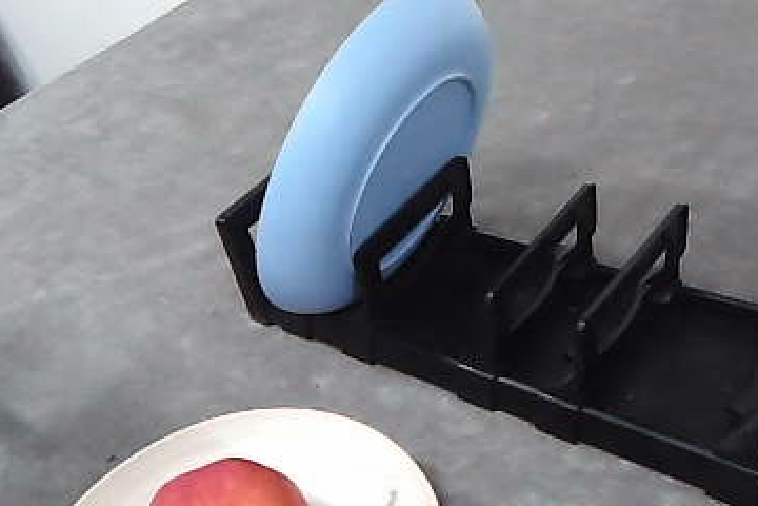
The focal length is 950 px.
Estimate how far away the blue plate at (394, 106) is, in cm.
49.5
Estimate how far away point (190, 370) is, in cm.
58.0
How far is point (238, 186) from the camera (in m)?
0.731
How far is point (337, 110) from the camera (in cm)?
43.5
